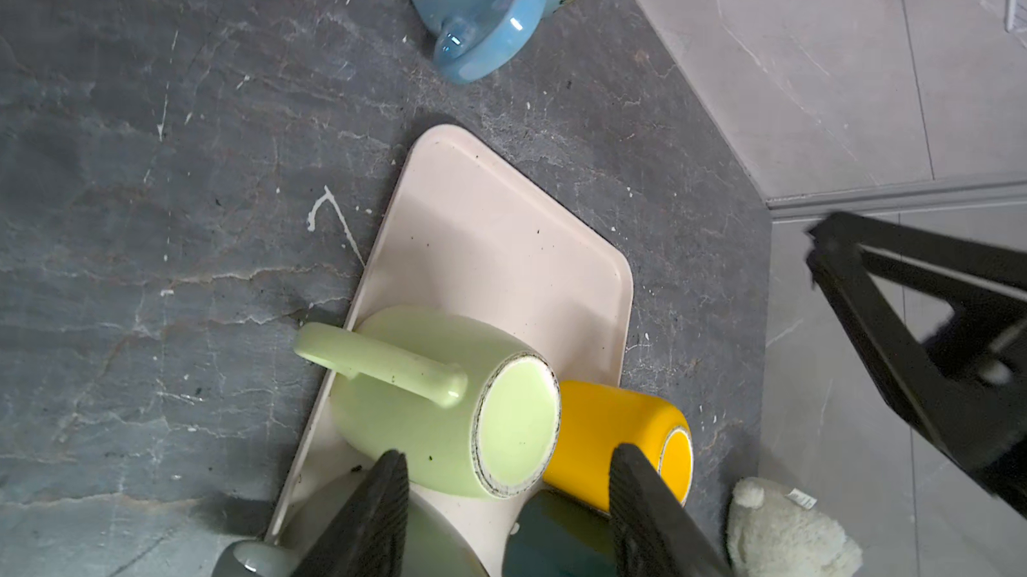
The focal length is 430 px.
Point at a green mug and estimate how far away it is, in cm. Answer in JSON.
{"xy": [444, 390], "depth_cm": 17.6}
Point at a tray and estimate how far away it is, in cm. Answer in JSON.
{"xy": [483, 251], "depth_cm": 31.9}
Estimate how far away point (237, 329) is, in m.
0.211
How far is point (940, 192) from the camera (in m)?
0.694
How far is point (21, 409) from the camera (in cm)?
16.2
